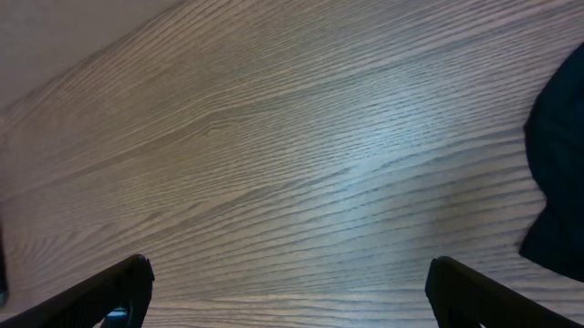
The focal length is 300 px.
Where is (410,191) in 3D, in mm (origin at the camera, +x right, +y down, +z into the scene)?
(112, 27, 274)

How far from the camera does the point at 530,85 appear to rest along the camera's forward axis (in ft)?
0.780

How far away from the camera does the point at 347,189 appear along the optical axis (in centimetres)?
29.8

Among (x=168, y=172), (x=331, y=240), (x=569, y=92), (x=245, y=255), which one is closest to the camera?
(x=569, y=92)

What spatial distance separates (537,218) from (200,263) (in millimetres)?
351

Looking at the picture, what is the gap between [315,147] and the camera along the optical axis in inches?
12.22

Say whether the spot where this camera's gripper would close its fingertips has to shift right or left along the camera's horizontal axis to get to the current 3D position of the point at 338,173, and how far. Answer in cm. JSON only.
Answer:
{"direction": "right", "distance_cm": 5.0}

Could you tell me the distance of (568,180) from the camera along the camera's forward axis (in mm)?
222

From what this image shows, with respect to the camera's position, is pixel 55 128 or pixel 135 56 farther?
pixel 55 128

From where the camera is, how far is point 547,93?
230 mm

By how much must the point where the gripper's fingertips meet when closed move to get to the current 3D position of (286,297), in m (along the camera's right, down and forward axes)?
(-0.003, 0.114, 0.231)

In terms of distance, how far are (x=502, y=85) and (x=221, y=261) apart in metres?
0.339

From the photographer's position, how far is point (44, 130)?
1.640ft

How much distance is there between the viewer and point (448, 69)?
0.261 m

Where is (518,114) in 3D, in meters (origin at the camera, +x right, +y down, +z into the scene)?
(0.189, -0.040, 0.241)

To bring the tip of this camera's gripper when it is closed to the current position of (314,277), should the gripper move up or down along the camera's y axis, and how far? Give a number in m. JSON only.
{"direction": "down", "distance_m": 0.087}

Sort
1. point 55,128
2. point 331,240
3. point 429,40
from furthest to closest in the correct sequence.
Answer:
point 55,128 > point 331,240 > point 429,40

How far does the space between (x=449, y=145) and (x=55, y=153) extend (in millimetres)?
580

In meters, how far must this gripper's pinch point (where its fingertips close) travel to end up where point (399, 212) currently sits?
0.211

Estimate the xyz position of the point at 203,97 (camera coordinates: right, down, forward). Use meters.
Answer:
(-0.106, -0.080, 0.366)

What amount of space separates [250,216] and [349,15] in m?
0.239

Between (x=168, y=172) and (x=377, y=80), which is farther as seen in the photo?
(x=168, y=172)

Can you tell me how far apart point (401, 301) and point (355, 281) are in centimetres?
4.5

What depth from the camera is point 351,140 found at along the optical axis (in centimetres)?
29.6

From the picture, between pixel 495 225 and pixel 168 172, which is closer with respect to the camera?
pixel 495 225

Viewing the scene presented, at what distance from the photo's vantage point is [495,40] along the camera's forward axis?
0.247 meters

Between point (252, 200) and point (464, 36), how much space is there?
0.863 feet
